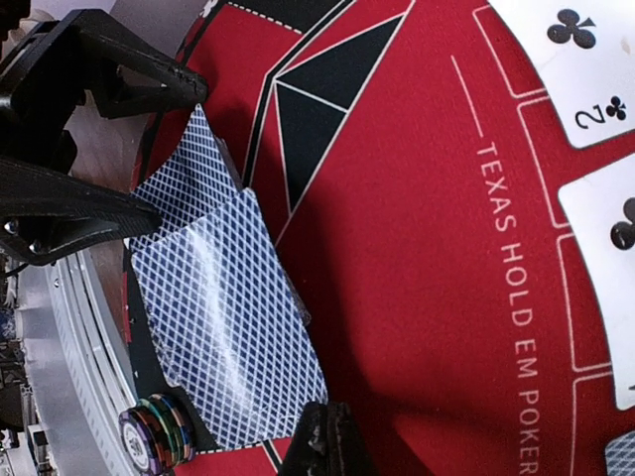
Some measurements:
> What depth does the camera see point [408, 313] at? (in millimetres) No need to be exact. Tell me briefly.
Maybe 90 millimetres.
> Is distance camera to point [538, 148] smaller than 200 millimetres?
Yep
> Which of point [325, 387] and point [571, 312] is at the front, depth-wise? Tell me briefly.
Point [571, 312].
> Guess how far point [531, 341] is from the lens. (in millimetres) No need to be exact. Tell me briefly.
Around 71 millimetres.
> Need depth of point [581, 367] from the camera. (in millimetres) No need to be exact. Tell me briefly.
Approximately 63 millimetres.
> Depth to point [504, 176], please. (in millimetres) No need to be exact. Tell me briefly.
About 79 millimetres.
